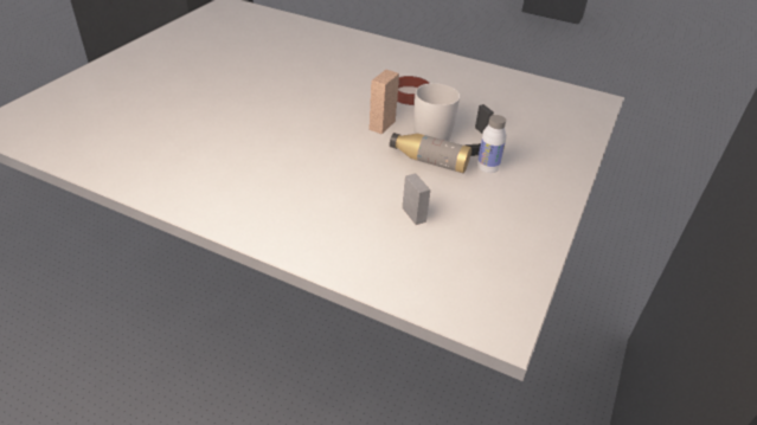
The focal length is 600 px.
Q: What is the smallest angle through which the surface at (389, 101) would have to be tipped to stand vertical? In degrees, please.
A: 0°
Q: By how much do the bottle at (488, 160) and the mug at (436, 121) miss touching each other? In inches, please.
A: 3.0 inches
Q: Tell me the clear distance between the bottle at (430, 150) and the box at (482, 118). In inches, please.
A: 4.4 inches
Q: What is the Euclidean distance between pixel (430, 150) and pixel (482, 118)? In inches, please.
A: 7.0 inches
